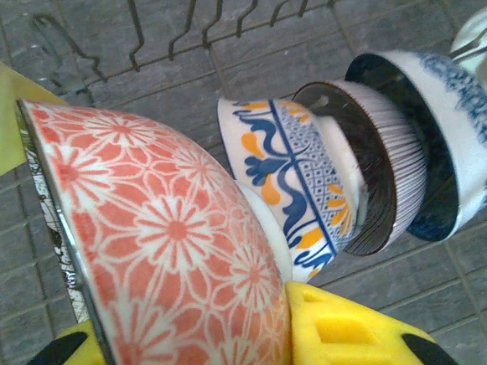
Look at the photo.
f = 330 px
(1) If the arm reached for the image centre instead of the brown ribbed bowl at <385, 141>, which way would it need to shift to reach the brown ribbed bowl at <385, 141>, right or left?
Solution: right
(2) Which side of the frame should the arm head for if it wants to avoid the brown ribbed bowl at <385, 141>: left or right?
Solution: left
